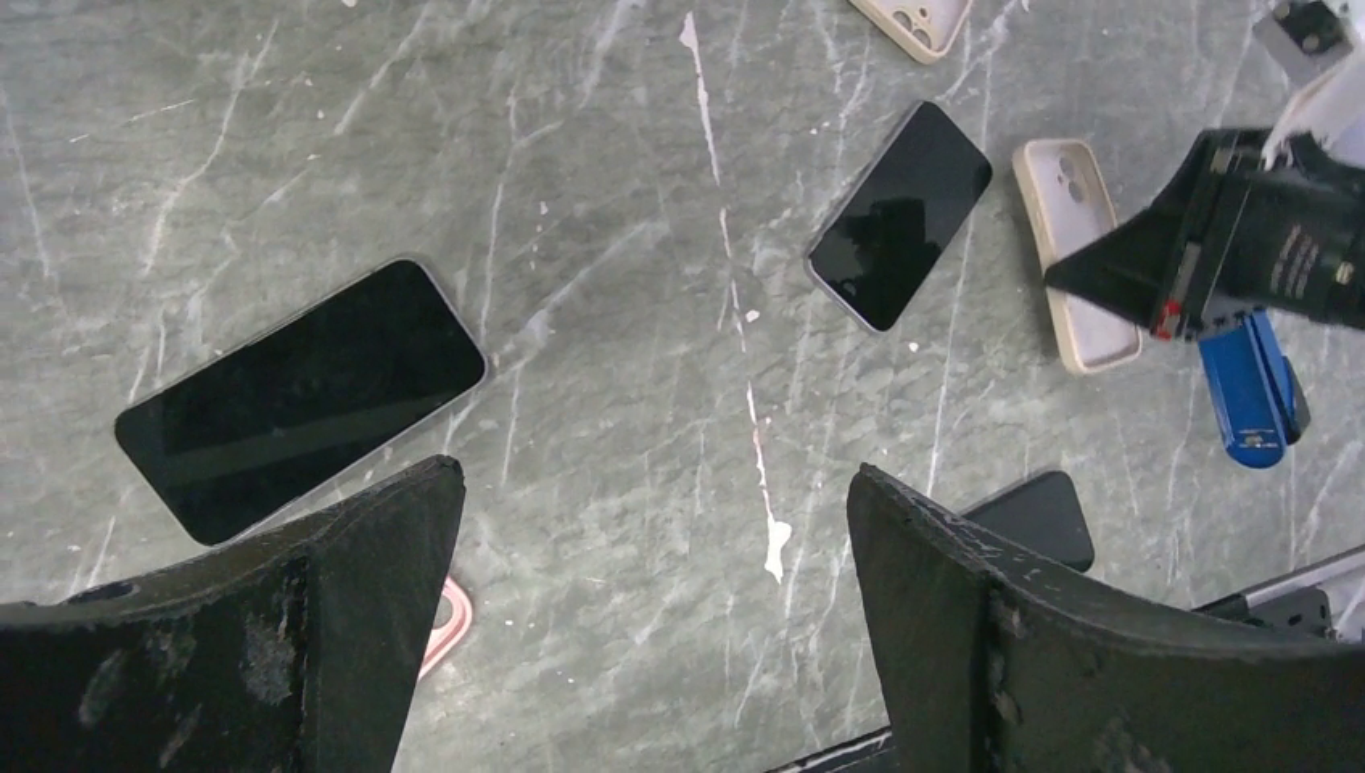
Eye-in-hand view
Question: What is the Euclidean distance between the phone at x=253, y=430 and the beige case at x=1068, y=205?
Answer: approx. 49.4 centimetres

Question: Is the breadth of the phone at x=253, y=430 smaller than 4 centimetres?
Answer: no

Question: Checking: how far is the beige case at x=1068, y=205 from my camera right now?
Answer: approx. 45.9 centimetres

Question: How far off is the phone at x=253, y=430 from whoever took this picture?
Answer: approx. 30.6 centimetres

